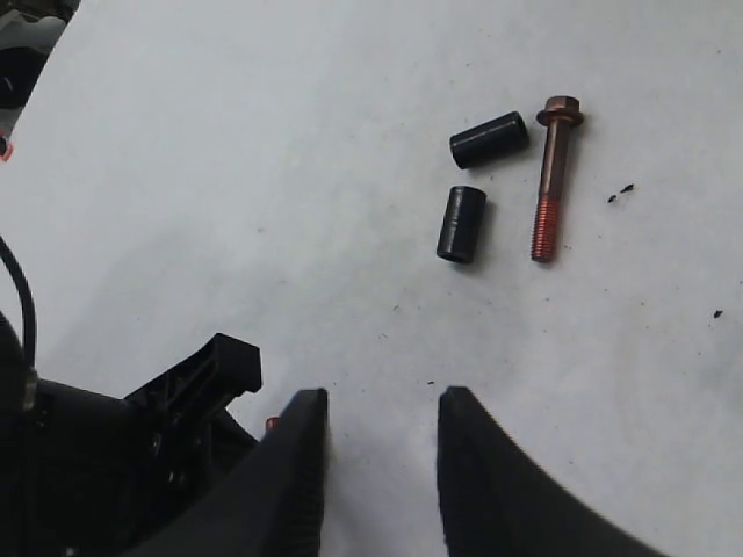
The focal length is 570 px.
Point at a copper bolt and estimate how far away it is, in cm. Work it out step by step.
Location: (561, 115)
Opposite edges: (531, 251), (564, 96)
Size in pixels = sqrt((564 - 531)^2 + (251 - 96)^2) = 158 px
Real size ≈ 6.8 cm
Depth = focal length * real size / size in pixels = 570 * 6.8 / 158 = 24.5 cm
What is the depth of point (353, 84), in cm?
33.8
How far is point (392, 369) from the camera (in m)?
0.28
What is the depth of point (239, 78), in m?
0.40
